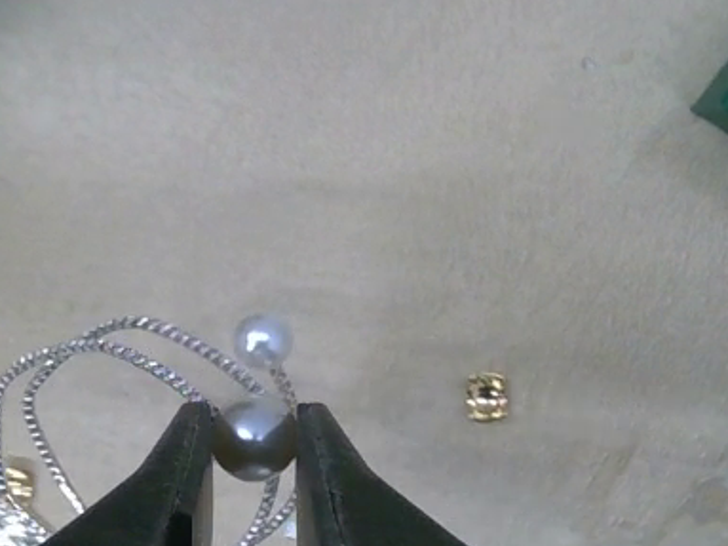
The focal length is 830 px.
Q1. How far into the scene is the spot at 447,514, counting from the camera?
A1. 217 millimeters

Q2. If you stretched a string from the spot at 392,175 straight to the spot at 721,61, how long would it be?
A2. 75 millimeters

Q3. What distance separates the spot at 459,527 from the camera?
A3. 217 millimeters

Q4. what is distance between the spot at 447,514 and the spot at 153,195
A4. 114 millimeters

